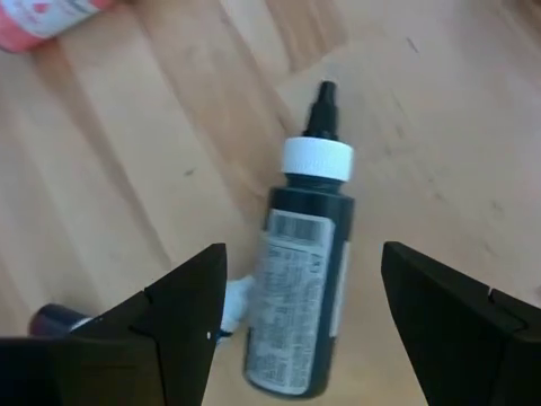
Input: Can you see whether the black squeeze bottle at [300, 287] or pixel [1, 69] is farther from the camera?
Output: Pixel [1, 69]
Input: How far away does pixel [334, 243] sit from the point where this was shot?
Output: Approximately 13.1 centimeters
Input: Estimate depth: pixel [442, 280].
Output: Approximately 7.9 centimeters
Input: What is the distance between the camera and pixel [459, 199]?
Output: Approximately 14.7 centimeters
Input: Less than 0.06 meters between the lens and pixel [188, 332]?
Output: No
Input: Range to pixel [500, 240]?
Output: Approximately 14.3 centimeters
